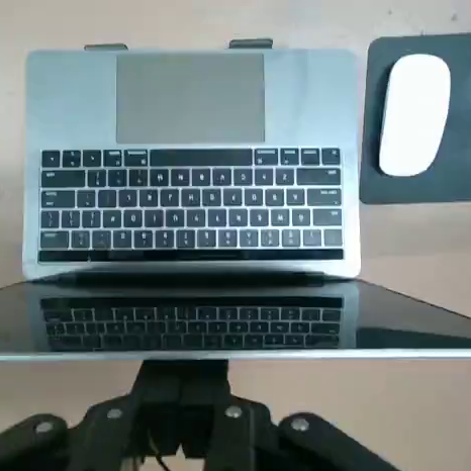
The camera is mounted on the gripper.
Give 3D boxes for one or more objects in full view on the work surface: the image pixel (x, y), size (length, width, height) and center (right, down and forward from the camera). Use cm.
1. silver laptop: [239, 160]; [30.1, 19.3, 8.8]; [-4.2, -7.1, 36.8] cm

